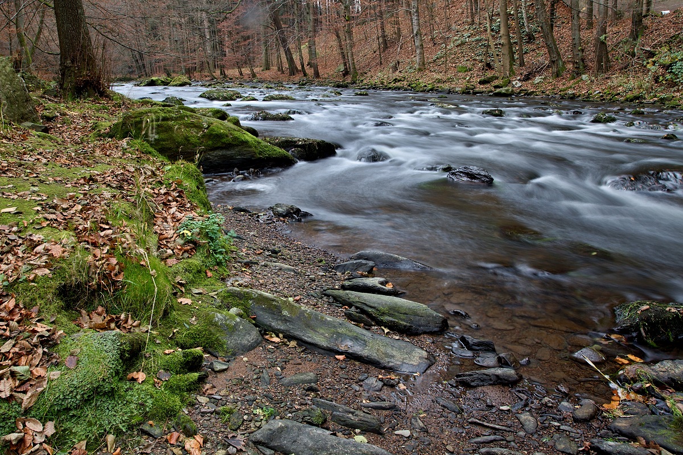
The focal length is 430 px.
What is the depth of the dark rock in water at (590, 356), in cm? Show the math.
Edges: (572, 355), (605, 358)
Physical size ≈ 31.6 cm
Apparent size = √((605 − 572)² + (358 − 355)²) = 33 px
Depth = focal length × physical size / apparent size = 430 × 31.6 / 33 = 411.8 cm
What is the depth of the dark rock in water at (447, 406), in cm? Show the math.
Edges: (435, 397), (462, 411)
Physical size ≈ 23.4 cm
Apparent size = √((462 − 435)² + (411 − 397)²) = 30 px
Depth = focal length × physical size / apparent size = 430 × 23.4 / 30 = 335.4 cm
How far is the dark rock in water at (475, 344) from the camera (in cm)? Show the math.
Edges: (459, 340), (495, 348)
Physical size ≈ 35.0 cm
Apparent size = √((495 − 459)² + (348 − 340)²) = 37 px
Depth = focal length × physical size / apparent size = 430 × 35.0 / 37 = 406.8 cm
